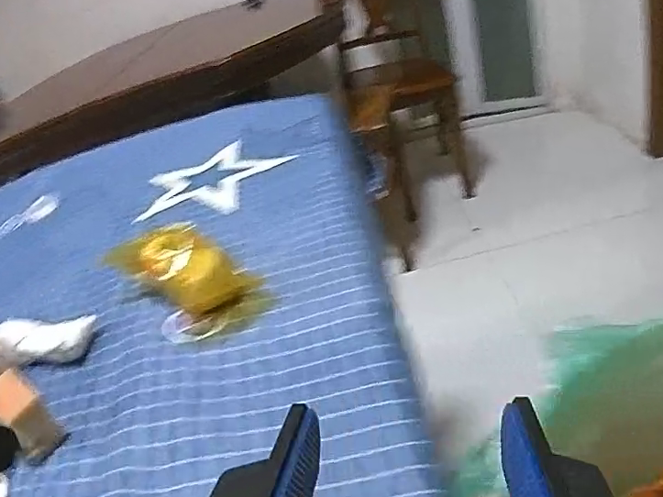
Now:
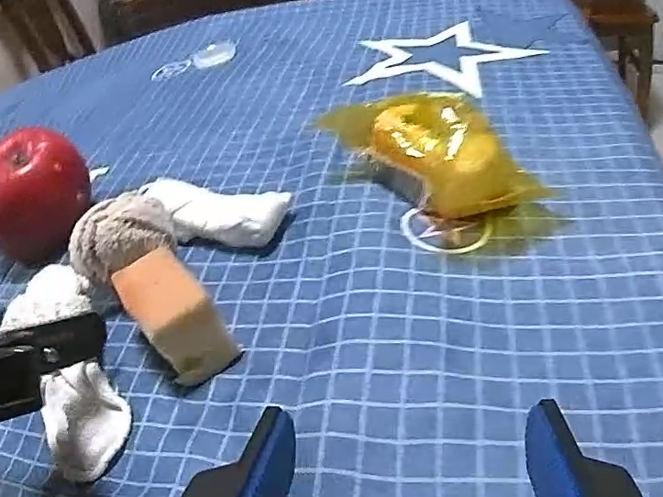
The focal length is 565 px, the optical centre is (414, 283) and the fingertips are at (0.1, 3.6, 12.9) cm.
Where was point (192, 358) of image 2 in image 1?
[36, 440]
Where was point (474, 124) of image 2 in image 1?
[199, 243]
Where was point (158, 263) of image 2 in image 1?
[6, 380]
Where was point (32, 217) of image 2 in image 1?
out of view
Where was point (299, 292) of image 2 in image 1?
[102, 385]
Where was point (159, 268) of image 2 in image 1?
[7, 383]
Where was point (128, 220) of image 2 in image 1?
out of view
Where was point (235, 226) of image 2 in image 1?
[56, 348]
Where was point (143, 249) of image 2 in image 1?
out of view
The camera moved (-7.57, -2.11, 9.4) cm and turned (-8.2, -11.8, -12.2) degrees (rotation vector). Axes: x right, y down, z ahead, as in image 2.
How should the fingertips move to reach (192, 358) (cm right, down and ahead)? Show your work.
In image 1: (36, 440)
Lens distortion: too large to triangulate
Depth ~ 19.7 cm
Right of the camera ~ -8.2 cm
Down from the camera ~ 2.8 cm
Offset = (right, down, depth) - fingertips = (-8.2, 2.8, 19.7) - (0.1, 3.6, 12.9) = (-8.3, -0.8, 6.8) cm
Between the fingers? no
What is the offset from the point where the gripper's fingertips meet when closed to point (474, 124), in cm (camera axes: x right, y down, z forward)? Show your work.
In image 1: (199, 243)
Lens distortion: too large to triangulate
Depth ~ 23.8 cm
Right of the camera ~ 2.6 cm
Down from the camera ~ -6.9 cm
Offset = (right, down, depth) - fingertips = (2.6, -6.9, 23.8) - (0.1, 3.6, 12.9) = (2.5, -10.5, 10.9) cm
Between the fingers? no
